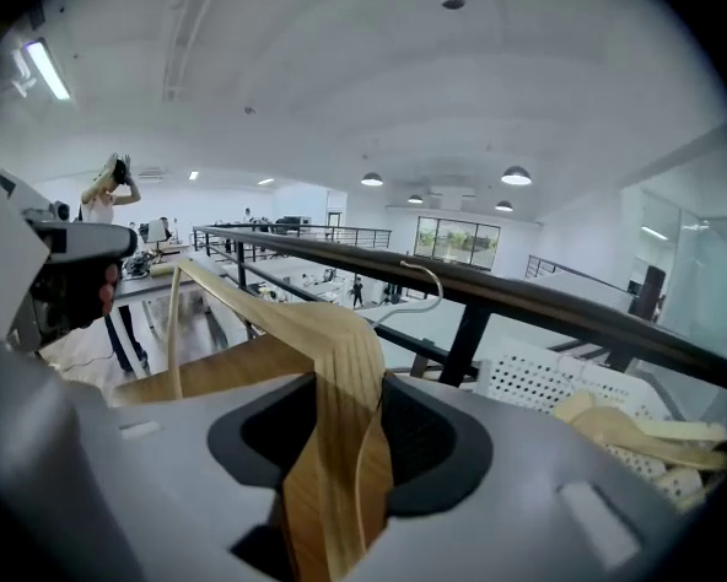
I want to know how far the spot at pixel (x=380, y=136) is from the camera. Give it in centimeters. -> 369.8 cm
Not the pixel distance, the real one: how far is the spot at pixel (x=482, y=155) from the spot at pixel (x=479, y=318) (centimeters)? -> 539.9 cm
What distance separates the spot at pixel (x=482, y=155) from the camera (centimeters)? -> 357.4 cm
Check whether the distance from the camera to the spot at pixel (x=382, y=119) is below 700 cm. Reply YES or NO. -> YES
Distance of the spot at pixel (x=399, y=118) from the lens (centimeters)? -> 298.0 cm
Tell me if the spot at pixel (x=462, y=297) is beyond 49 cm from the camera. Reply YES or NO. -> NO
